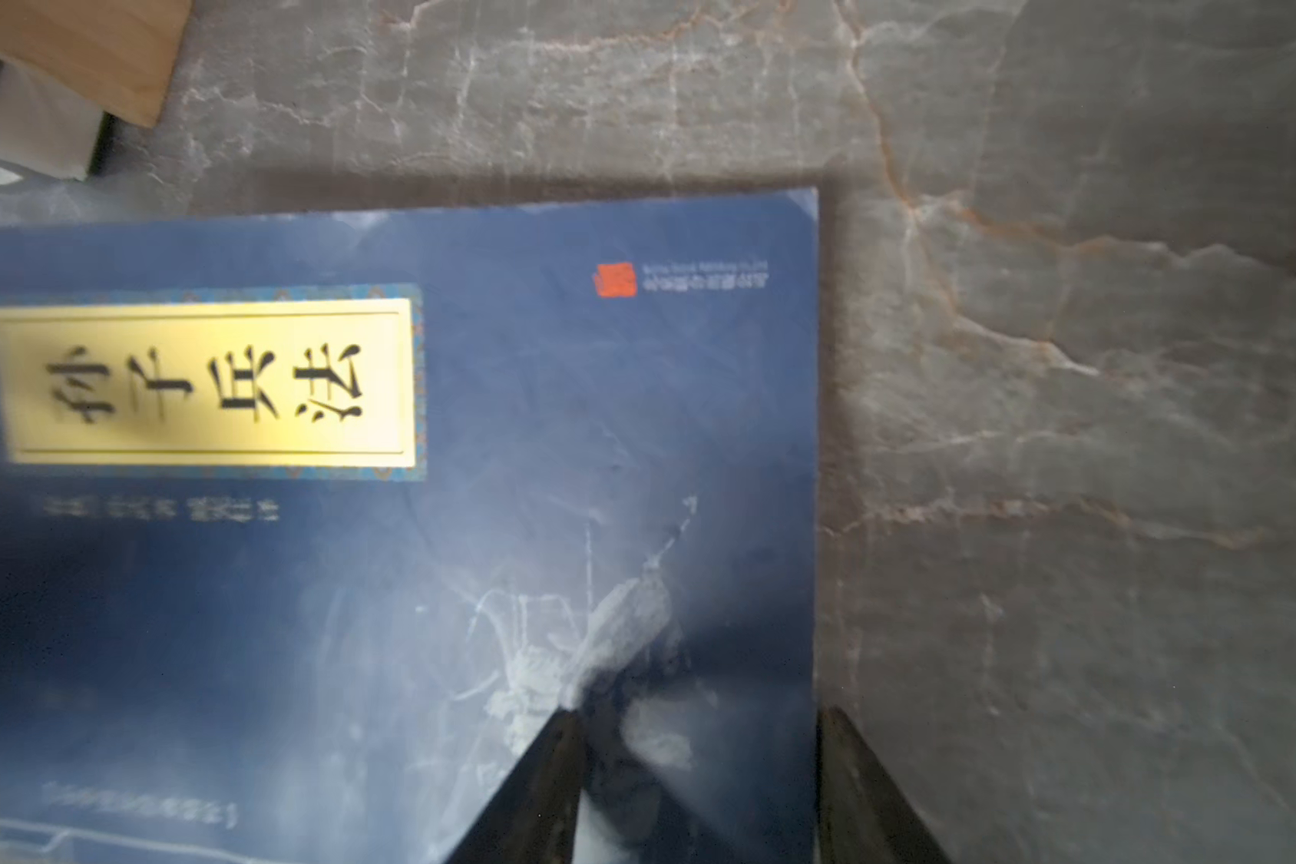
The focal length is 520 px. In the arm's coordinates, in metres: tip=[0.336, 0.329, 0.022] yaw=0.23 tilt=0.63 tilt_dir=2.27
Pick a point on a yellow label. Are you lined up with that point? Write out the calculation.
Yellow label: at (265, 382)
Going straight down, the gripper lands at: (689, 739)
Gap right in the image: about -0.082 m
Gap up in the image: about 0.063 m
Image right, in the arm's axes = (cos(yaw), sin(yaw)) = (cos(0.23), sin(0.23)) = (0.974, 0.228)
Image up, in the arm's axes = (-sin(yaw), cos(yaw)) = (-0.228, 0.974)
Move = gap right * image right + gap up * image up = -0.082 * (0.974, 0.228) + 0.063 * (-0.228, 0.974) = (-0.094, 0.043) m
New position = tip + move = (0.336, 0.329) + (-0.094, 0.043) = (0.242, 0.372) m
Distance to move = sqrt((-0.094)^2 + 0.043^2) = 0.103 m
Lined up (within 0.02 m)? 0.103 >= 0.02, so no
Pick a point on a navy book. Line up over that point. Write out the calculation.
Navy book: at (377, 475)
Going straight down, the gripper lands at: (689, 739)
Gap right in the image: about -0.058 m
Gap up in the image: about 0.045 m
Image right, in the arm's axes = (cos(yaw), sin(yaw)) = (cos(0.23), sin(0.23)) = (0.974, 0.228)
Image up, in the arm's axes = (-sin(yaw), cos(yaw)) = (-0.228, 0.974)
Move = gap right * image right + gap up * image up = -0.058 * (0.974, 0.228) + 0.045 * (-0.228, 0.974) = (-0.067, 0.031) m
New position = tip + move = (0.336, 0.329) + (-0.067, 0.031) = (0.269, 0.360) m
Distance to move = sqrt((-0.067)^2 + 0.031^2) = 0.074 m
Already lined up (within 0.02 m)? 0.074 >= 0.02, so no
